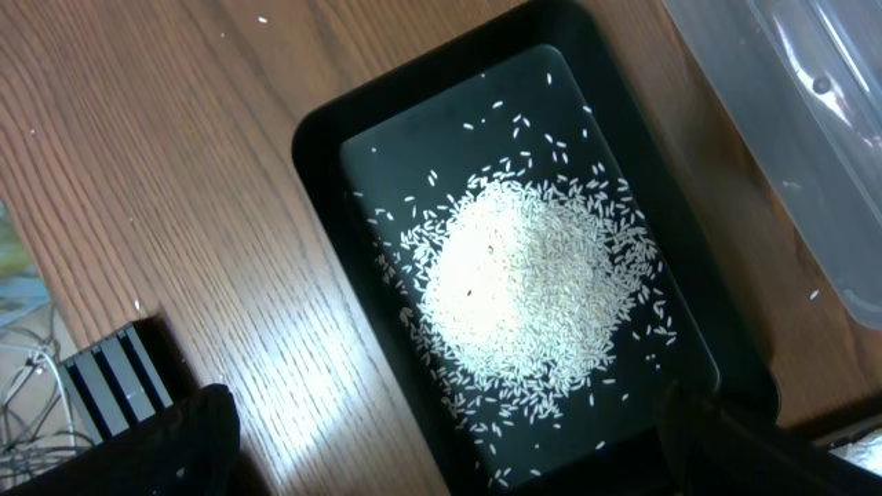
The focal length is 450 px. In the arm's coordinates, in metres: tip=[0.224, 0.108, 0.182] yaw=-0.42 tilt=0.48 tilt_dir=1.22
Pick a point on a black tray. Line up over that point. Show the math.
Black tray: pixel (383, 135)
Going straight down, the gripper lands at: (453, 308)
Offset right in the image ≈ -0.046 m
Offset up in the image ≈ 0.110 m
Image right, in the arm's axes = (cos(yaw), sin(yaw)) = (cos(-0.42), sin(-0.42)) = (0.913, -0.408)
Image up, in the arm's axes = (-sin(yaw), cos(yaw)) = (0.408, 0.913)
Move = offset right * image right + offset up * image up = -0.046 * (0.913, -0.408) + 0.110 * (0.408, 0.913) = (0.003, 0.119) m
New position = tip + move = (0.224, 0.108) + (0.003, 0.119) = (0.227, 0.227) m
Distance to move = sqrt(0.003^2 + 0.119^2) = 0.119 m
Lined up before moving (within 0.02 m)? 0.119 >= 0.02, so no
